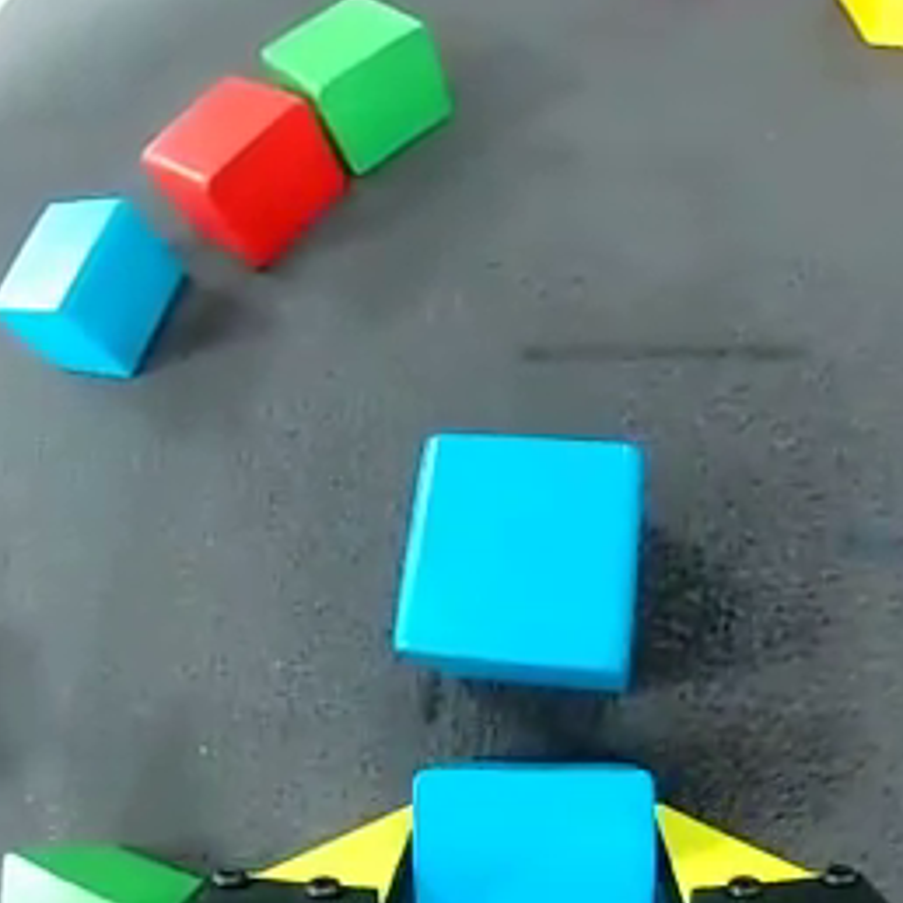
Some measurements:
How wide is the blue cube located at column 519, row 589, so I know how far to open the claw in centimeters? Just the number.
3.0
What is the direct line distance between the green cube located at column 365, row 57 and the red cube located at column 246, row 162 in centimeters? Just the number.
3.5
